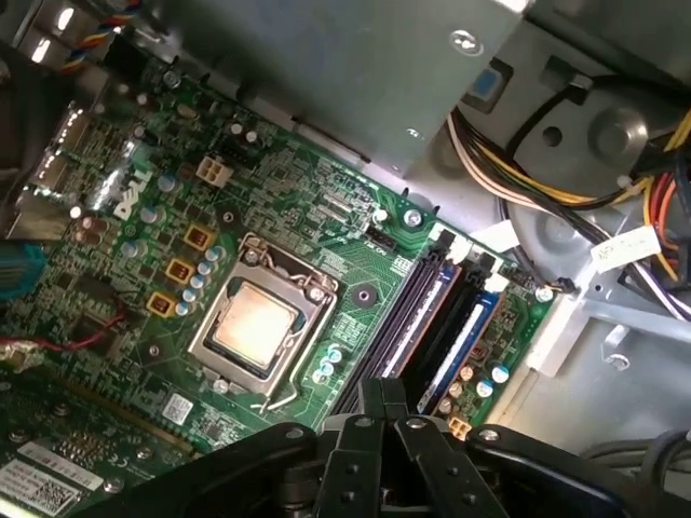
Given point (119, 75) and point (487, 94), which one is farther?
point (487, 94)

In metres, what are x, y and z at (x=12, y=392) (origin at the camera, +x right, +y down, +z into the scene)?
(-0.143, 0.055, 0.180)

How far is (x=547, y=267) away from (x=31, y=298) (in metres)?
0.26

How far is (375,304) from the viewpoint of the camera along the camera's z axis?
0.20 m

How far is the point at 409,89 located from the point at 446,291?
101mm

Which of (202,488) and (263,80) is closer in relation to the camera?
(202,488)

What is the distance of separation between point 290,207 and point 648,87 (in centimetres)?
18.1

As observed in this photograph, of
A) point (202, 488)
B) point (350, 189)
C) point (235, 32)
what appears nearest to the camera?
point (202, 488)

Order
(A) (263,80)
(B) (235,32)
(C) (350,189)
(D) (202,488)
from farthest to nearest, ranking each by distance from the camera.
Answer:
(C) (350,189)
(A) (263,80)
(B) (235,32)
(D) (202,488)

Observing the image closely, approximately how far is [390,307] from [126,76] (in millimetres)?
162

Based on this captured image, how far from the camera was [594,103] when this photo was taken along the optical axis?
0.21 meters

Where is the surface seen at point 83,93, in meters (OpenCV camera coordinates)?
(-0.106, -0.069, 0.171)

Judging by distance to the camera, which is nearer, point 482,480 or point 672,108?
point 482,480

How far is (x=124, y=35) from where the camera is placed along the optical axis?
0.600 ft

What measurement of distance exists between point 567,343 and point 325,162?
0.15m

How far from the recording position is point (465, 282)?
0.19 meters

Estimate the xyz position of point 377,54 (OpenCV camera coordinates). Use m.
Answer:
(0.007, -0.048, 0.097)

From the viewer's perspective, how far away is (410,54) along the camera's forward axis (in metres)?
0.09

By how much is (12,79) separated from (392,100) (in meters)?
0.12

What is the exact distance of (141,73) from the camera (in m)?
0.20

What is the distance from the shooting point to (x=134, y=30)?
0.19m

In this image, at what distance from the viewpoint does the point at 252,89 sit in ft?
0.67

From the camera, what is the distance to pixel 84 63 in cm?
17.0
